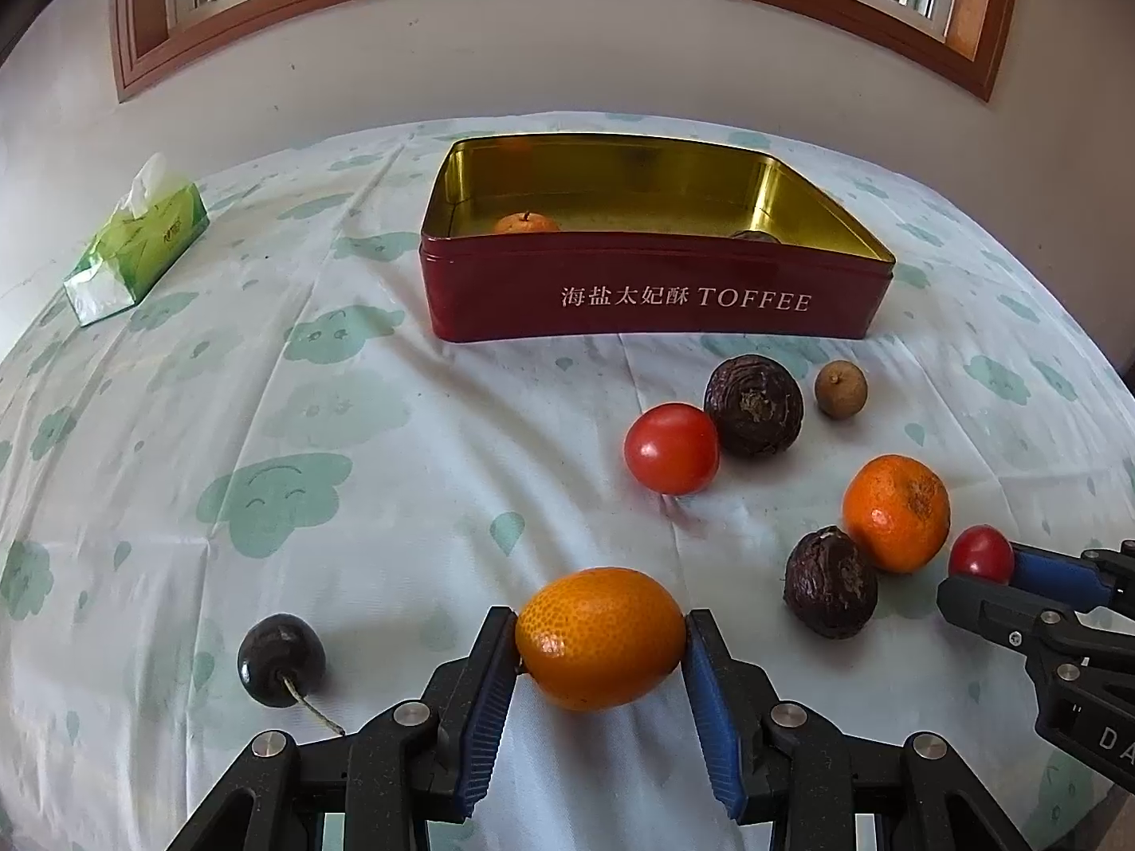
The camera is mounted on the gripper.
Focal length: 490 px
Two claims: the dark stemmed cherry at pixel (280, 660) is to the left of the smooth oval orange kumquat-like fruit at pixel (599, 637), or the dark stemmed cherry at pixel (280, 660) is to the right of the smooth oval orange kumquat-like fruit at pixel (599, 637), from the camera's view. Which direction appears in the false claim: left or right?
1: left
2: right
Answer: 2
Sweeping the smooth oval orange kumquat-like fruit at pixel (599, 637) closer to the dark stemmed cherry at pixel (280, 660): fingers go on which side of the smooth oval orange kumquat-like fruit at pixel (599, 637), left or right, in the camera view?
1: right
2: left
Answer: 1
